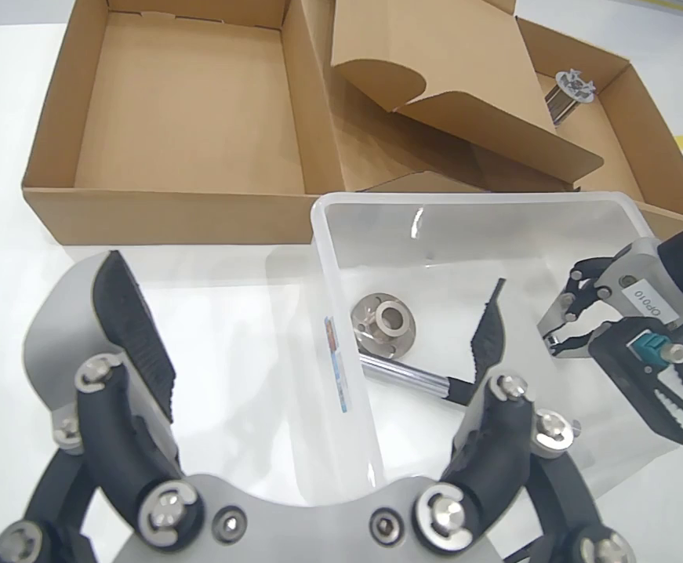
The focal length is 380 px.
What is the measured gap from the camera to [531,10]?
6.720 feet

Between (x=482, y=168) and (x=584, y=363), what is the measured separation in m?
0.210

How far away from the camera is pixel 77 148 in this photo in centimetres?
29.7

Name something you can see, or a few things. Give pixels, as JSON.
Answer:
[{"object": "clear bin", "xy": [460, 202]}]

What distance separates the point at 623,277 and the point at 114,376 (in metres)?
0.335

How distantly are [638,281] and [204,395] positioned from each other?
1.053 feet

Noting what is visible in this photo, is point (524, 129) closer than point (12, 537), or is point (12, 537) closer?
point (12, 537)

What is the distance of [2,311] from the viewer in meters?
0.242

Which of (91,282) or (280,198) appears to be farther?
(280,198)

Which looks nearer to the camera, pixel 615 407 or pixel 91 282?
pixel 91 282

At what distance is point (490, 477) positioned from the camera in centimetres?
7.5

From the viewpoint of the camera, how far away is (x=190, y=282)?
29.5 centimetres

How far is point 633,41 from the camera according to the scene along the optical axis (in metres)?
2.301

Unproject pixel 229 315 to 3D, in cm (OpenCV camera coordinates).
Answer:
(-9.0, 2.8, 29.6)

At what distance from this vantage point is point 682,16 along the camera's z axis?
9.373ft

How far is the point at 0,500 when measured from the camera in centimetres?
20.4

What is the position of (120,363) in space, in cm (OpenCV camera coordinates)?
(-5.1, 1.9, 8.1)

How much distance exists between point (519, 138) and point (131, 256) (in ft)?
1.112
